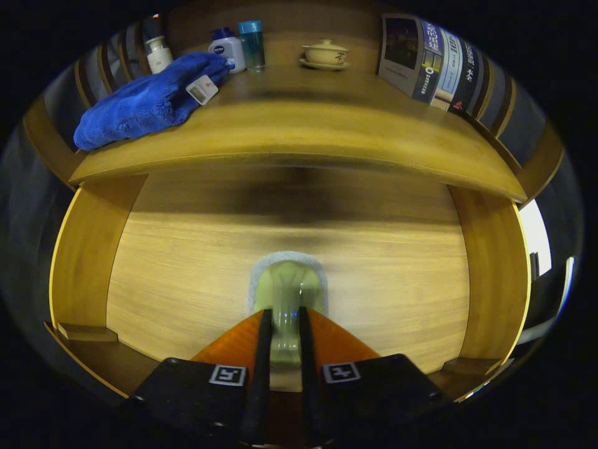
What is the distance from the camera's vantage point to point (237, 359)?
71 millimetres

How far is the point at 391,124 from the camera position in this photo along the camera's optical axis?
0.476 ft

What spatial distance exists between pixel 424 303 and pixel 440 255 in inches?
2.89

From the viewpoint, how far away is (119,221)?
0.213 meters

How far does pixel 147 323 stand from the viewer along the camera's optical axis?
166 millimetres

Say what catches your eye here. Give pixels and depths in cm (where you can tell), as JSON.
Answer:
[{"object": "open wooden drawer", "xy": [179, 274], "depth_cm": 19.9}, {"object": "translucent blue-capped bottle", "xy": [251, 45]}, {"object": "wooden countertop", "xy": [310, 125], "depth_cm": 13.6}, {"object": "white pump bottle", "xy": [158, 53]}, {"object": "crumpled blue plush cloth", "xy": [142, 103]}]

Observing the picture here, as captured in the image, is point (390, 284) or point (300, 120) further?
point (390, 284)

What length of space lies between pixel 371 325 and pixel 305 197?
0.606 feet

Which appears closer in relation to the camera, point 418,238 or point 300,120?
point 300,120

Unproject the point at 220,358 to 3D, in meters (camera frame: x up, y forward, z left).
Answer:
(-0.072, 0.070, 0.036)

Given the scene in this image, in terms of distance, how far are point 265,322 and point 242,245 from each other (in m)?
0.119

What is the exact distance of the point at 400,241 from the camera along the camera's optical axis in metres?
0.223

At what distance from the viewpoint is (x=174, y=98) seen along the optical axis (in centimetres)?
11.7

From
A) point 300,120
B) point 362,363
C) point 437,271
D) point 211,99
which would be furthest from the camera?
point 437,271

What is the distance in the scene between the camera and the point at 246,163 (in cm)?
12.4

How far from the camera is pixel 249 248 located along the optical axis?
0.711 ft

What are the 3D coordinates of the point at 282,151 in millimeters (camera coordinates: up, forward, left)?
(52, 119, 10)

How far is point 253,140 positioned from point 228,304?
177mm
